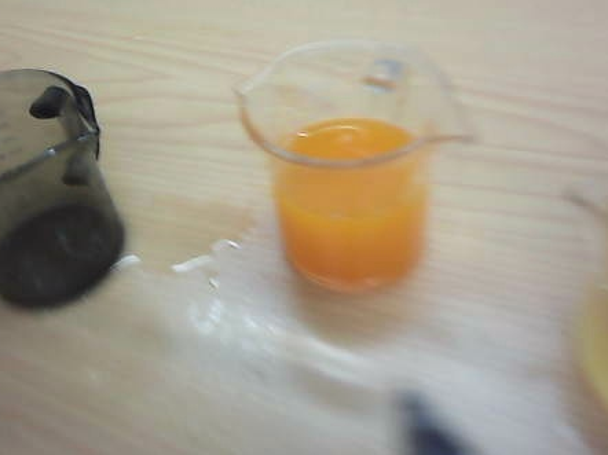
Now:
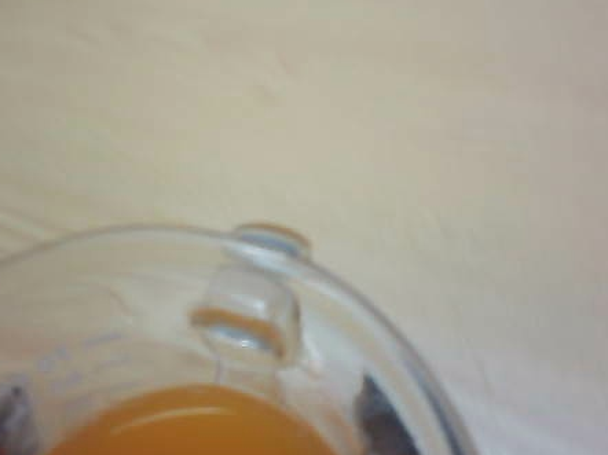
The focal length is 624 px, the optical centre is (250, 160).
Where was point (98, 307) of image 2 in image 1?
[144, 79]
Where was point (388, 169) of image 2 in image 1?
out of view
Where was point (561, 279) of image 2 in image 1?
[481, 35]
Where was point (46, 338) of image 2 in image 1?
[109, 97]
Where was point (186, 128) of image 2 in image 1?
out of view
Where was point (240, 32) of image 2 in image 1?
out of view
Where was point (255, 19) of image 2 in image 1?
out of view
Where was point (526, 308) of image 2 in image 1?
[454, 52]
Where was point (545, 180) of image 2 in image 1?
out of view
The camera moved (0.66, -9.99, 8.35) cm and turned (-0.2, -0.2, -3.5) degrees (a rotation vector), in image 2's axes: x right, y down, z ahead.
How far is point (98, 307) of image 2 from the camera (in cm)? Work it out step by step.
Match in image 1: (144, 79)
Lens distortion: small
With the camera's turn undone = (144, 79) rotated by (0.2, 0.2, 3.5) degrees = (151, 71)
Shift in y = 71 − 307 = -236 px
Pixels from centre = 71 − 160 = -89 px
Depth = (focal length × move down − pixels from centre × move ahead) / shift = (624 × (-9.99) − (-89) × 8.35) / (-236) = (-6233.76 − (-743.15)) / (-236) = -5490.61 / (-236) = 23.3 cm
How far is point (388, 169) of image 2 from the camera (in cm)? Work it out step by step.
Match in image 1: out of view, so can't triangulate
Depth by eye ≈ 27.5 cm
